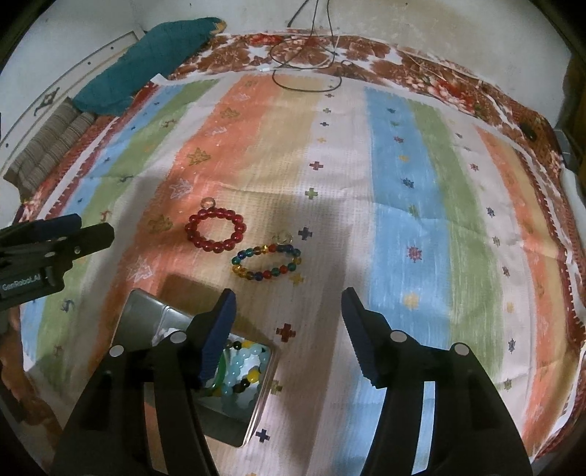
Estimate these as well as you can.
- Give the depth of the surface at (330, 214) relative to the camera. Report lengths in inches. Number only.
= 10.6
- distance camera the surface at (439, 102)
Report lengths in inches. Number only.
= 17.8
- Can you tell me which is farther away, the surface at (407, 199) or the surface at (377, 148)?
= surface at (377, 148)
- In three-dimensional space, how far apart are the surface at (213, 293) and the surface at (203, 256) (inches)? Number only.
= 1.9
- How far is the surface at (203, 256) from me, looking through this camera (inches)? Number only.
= 9.8
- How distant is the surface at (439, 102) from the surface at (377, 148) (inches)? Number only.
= 15.4
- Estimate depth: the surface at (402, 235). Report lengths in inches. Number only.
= 10.0
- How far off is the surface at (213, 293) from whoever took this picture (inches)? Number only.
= 9.0
